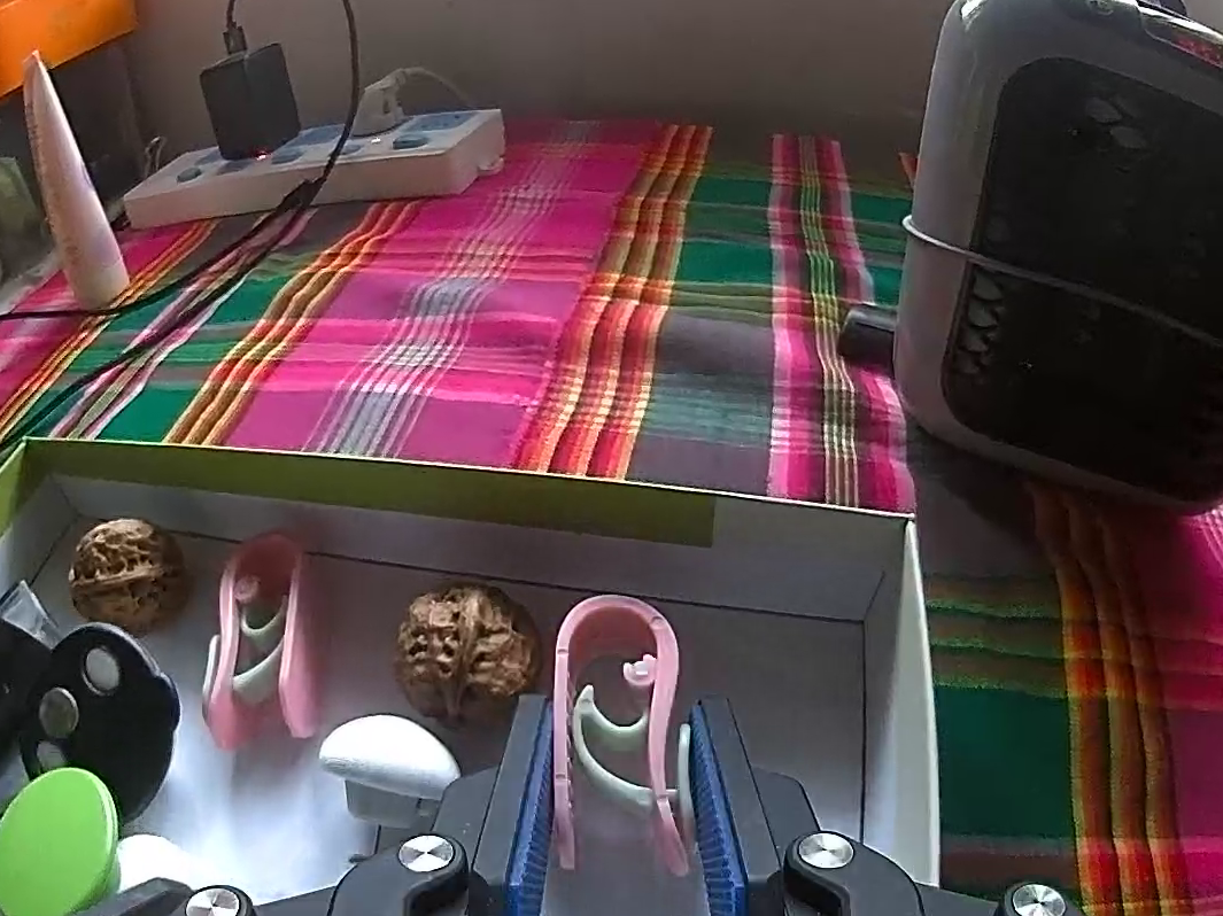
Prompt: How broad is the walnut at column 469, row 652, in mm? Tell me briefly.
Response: The walnut at column 469, row 652 is roughly 27 mm across.

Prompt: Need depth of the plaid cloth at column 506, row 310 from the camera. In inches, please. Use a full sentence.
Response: The plaid cloth at column 506, row 310 sits 9.2 in from the camera.

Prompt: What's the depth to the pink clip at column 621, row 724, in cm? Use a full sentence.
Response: The distance from the camera to the pink clip at column 621, row 724 is 12.0 cm.

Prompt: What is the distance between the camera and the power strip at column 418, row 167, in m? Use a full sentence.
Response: From the viewpoint of this photo, the power strip at column 418, row 167 is 0.302 m away.

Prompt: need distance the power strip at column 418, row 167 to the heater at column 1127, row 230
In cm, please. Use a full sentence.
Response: distance from the power strip at column 418, row 167 to the heater at column 1127, row 230 is roughly 30.4 cm

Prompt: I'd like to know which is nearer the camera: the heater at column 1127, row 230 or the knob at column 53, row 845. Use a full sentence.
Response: Checking the heater at column 1127, row 230 against the knob at column 53, row 845, the one with less depth is the knob.

